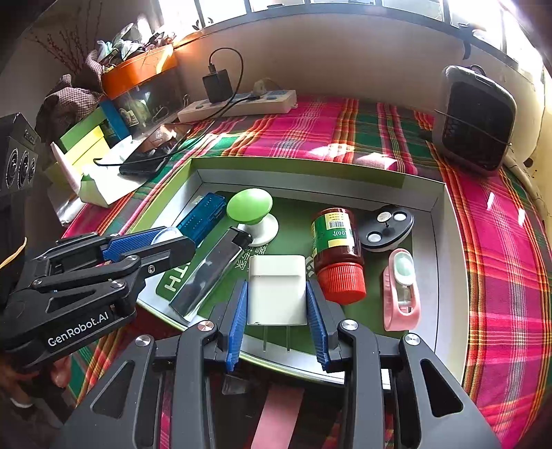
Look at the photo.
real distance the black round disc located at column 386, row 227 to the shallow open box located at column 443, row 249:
0.052 meters
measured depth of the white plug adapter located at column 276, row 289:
0.113 meters
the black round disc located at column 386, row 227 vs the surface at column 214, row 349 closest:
the surface at column 214, row 349
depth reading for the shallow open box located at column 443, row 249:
0.121 meters
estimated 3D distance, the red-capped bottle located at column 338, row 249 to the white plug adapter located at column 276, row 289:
0.041 meters
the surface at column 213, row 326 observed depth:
0.077 meters
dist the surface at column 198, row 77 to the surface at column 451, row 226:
0.639 meters
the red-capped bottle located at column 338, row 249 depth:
0.116 meters
